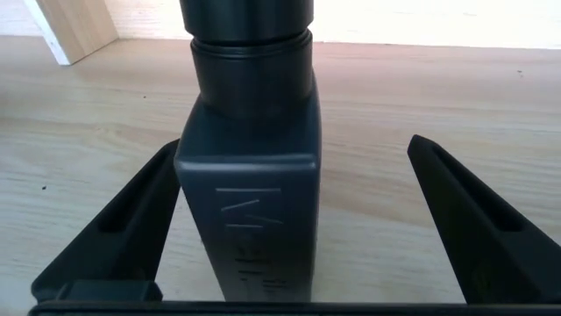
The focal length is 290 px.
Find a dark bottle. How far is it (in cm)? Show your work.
Pixel: (248, 157)
Edge pixels: (177, 150), (320, 150)
Size in pixels = 320 - 177 = 143 px
True size: about 3.6 cm
Distance = focal length * true size / size in pixels = 290 * 3.6 / 143 = 7.3 cm
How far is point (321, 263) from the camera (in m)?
0.16
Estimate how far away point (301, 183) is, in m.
0.07
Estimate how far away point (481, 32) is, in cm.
34.5
